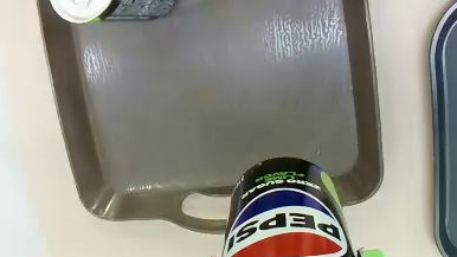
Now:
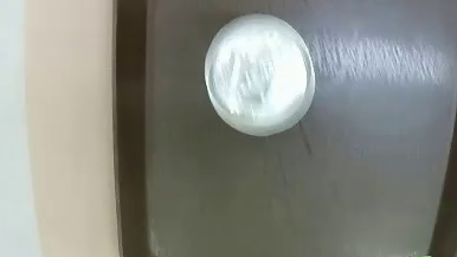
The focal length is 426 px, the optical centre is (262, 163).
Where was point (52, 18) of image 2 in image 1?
[3, 5]
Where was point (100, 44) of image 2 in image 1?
[37, 14]
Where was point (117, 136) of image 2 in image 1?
[53, 78]
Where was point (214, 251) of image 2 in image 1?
[155, 168]
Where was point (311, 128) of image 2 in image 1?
[205, 36]
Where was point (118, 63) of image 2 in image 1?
[44, 21]
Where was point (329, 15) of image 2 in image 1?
out of view
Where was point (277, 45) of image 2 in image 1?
out of view
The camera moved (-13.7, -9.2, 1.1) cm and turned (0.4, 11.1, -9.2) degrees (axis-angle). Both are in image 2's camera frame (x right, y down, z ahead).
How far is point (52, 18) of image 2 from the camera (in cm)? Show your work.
Match in image 1: (3, 5)
Lens distortion: too large to triangulate
Estimated depth ≈ 30.0 cm
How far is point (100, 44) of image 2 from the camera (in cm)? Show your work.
Match in image 1: (37, 14)
Lens distortion: too large to triangulate
Estimated depth ≈ 30.8 cm
